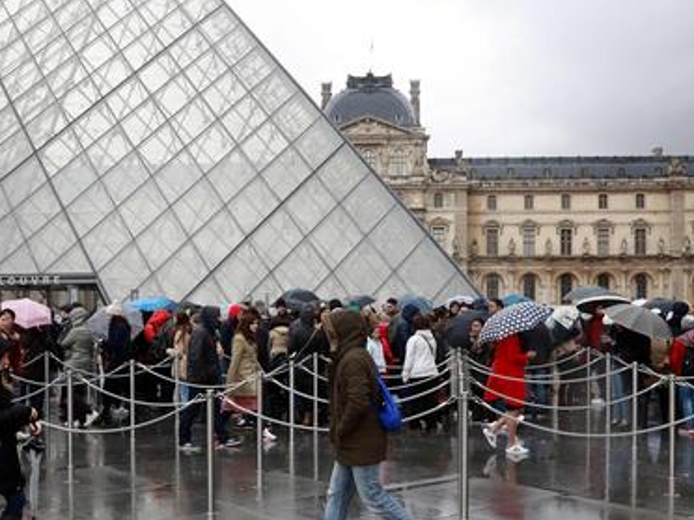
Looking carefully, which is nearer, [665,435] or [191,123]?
[665,435]

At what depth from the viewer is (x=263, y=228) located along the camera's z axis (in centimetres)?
1803

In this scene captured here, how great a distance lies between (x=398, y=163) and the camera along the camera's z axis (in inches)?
3036

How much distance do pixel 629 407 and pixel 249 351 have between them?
5.34 m

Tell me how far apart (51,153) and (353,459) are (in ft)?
48.6

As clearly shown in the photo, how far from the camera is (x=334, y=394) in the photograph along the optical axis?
5.66 metres

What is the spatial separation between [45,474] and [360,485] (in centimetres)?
386

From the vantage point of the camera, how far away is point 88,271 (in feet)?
56.5

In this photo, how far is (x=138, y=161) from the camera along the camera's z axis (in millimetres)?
19075

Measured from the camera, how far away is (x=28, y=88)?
808 inches

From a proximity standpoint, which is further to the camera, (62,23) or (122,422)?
(62,23)

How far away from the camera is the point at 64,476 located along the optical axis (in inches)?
334

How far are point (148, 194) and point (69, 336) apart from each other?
24.6 ft

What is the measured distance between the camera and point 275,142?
19666 millimetres

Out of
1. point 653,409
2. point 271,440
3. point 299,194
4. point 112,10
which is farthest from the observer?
point 112,10

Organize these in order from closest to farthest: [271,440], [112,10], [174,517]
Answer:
[174,517]
[271,440]
[112,10]

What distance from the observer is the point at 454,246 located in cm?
7906

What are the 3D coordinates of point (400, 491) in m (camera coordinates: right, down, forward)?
(0.38, 1.67, 7.93)

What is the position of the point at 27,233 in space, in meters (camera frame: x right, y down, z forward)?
(-5.30, -0.43, 17.85)

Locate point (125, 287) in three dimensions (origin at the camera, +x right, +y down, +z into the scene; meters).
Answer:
(-3.48, 0.44, 17.03)

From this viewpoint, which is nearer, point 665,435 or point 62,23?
point 665,435

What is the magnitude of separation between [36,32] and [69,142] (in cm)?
376

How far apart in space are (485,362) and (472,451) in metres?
2.91
